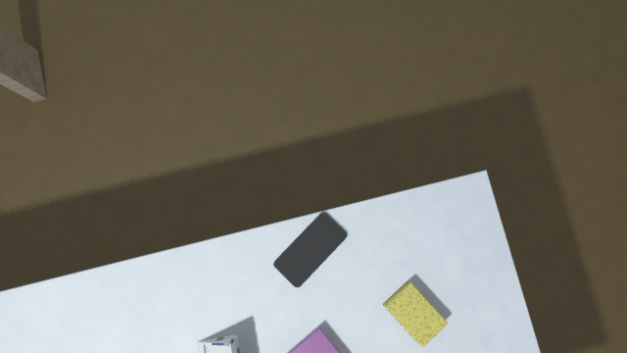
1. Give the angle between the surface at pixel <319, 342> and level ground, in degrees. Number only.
0
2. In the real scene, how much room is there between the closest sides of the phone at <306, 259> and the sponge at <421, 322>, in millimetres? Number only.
144
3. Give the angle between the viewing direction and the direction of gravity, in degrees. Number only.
8
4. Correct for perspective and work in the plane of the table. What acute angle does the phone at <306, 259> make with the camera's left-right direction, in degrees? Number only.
46
